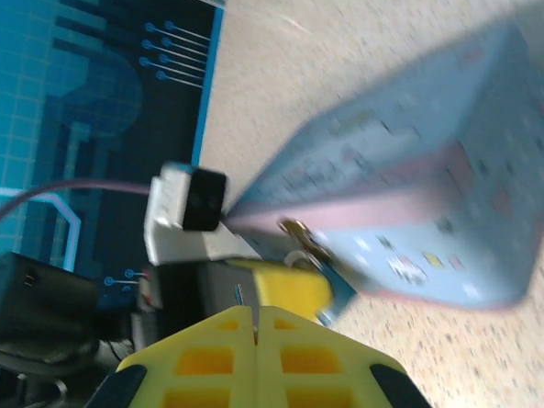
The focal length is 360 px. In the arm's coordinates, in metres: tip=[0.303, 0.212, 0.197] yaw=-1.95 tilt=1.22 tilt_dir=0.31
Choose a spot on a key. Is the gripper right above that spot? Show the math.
Key: pixel (300, 233)
Where the gripper would land: (503, 321)
Gap right in the image ≈ -0.071 m
Gap up in the image ≈ 0.047 m
Image right, in the arm's axes = (cos(yaw), sin(yaw)) = (cos(-1.95), sin(-1.95)) = (-0.370, -0.929)
Image up, in the arm's axes = (-sin(yaw), cos(yaw)) = (0.929, -0.370)
Move = gap right * image right + gap up * image up = -0.071 * (-0.370, -0.929) + 0.047 * (0.929, -0.370) = (0.070, 0.049) m
New position = tip + move = (0.303, 0.212) + (0.070, 0.049) = (0.373, 0.261) m
Length of the move = sqrt(0.070^2 + 0.049^2) = 0.085 m
Lined up (within 0.02 m)? 0.085 >= 0.02, so no
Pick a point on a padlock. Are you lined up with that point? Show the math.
Padlock: pixel (340, 289)
Where the gripper would land: (503, 321)
Gap right in the image ≈ -0.061 m
Gap up in the image ≈ 0.016 m
Image right, in the arm's axes = (cos(yaw), sin(yaw)) = (cos(-1.95), sin(-1.95)) = (-0.370, -0.929)
Image up, in the arm's axes = (-sin(yaw), cos(yaw)) = (0.929, -0.370)
Move = gap right * image right + gap up * image up = -0.061 * (-0.370, -0.929) + 0.016 * (0.929, -0.370) = (0.037, 0.051) m
New position = tip + move = (0.303, 0.212) + (0.037, 0.051) = (0.340, 0.263) m
Length of the move = sqrt(0.037^2 + 0.051^2) = 0.063 m
Lined up (within 0.02 m)? 0.063 >= 0.02, so no
